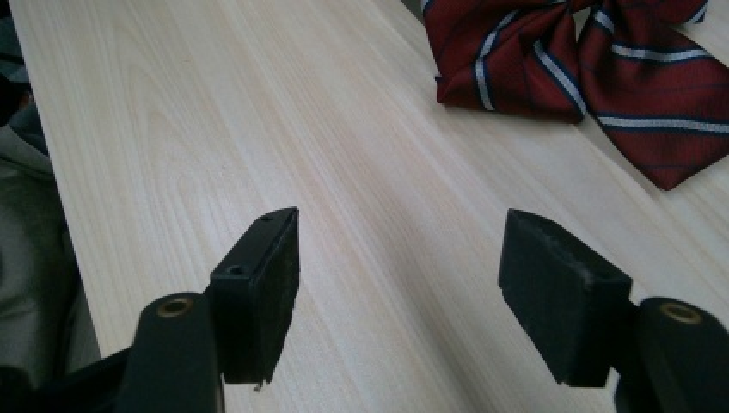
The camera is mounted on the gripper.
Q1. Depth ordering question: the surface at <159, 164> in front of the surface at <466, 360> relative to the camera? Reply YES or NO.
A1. NO

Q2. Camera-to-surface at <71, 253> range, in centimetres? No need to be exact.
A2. 28 centimeters

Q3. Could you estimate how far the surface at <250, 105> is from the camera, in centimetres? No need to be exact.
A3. 21 centimeters

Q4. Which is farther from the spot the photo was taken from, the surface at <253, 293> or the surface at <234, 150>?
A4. the surface at <234, 150>

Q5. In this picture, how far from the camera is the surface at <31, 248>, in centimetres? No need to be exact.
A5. 26 centimeters

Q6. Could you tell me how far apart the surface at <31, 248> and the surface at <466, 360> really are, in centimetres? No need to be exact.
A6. 30 centimeters

